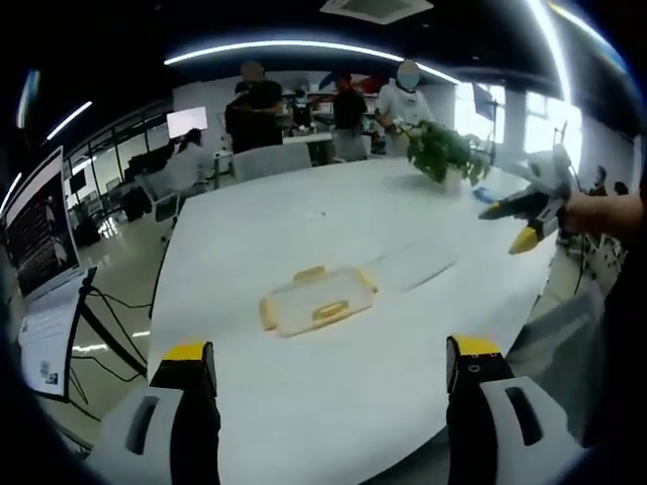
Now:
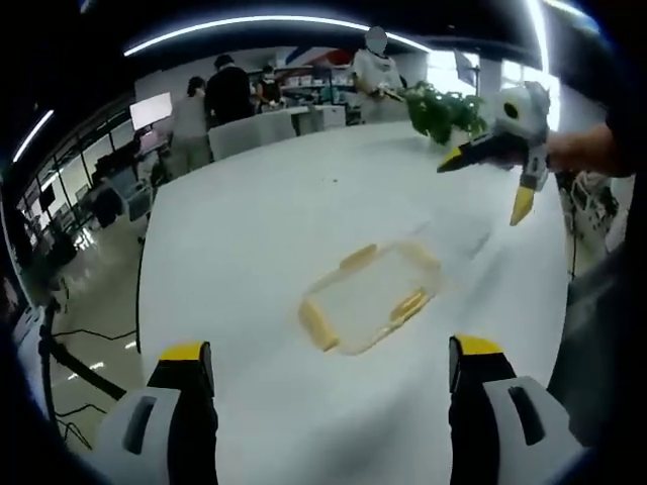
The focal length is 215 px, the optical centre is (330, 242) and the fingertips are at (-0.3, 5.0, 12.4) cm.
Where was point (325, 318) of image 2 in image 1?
[271, 311]
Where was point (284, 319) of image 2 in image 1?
[248, 307]
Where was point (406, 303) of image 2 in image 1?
[325, 309]
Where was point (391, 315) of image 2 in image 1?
[313, 316]
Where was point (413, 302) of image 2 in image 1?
[333, 310]
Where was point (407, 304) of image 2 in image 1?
[326, 310]
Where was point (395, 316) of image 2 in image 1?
[316, 317]
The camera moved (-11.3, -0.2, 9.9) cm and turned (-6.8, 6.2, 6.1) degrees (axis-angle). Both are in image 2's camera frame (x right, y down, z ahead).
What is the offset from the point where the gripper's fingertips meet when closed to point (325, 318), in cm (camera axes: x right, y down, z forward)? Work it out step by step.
Same point in image 1: (271, 311)
Lens distortion: small
Corrected for the turn = (271, 311) rotated by (6.8, -6.2, -6.1) degrees = (254, 293)
Disparity in x = 254 - 325 = -71 px
Pixels from centre = 254 - 330 = -76 px
Depth = (focal length * move right - pixels from centre * move ahead) / disparity = (215 * (-11.3) - (-76) * 9.9) / (-71) = (-2429.5 - (-752.4)) / (-71) = -1677.1 / (-71) = 23.6 cm
Right of the camera ≈ -0.6 cm
Down from the camera ≈ 8.8 cm
Offset = (right, down, depth) - fingertips = (-0.6, 8.8, 23.6) - (-0.3, 5.0, 12.4) = (-0.3, 3.8, 11.2) cm
Between the fingers? no
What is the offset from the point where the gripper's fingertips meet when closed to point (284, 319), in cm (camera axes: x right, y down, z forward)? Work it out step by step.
Same point in image 1: (248, 307)
Lens distortion: too large to triangulate
Estimated depth ≈ 24.1 cm
Right of the camera ≈ -5.4 cm
Down from the camera ≈ 9.2 cm
Offset = (right, down, depth) - fingertips = (-5.4, 9.2, 24.1) - (-0.3, 5.0, 12.4) = (-5.1, 4.2, 11.7) cm
Between the fingers? no
